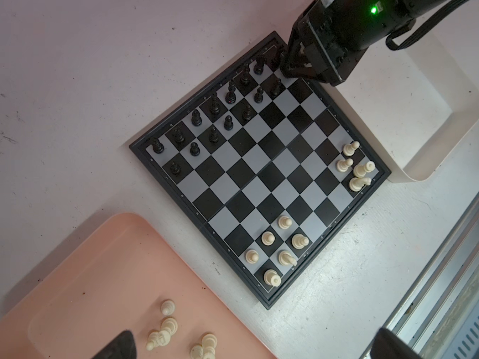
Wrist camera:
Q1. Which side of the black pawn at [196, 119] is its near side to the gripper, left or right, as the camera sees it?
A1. right

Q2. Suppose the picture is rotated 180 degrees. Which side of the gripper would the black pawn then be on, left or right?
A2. right

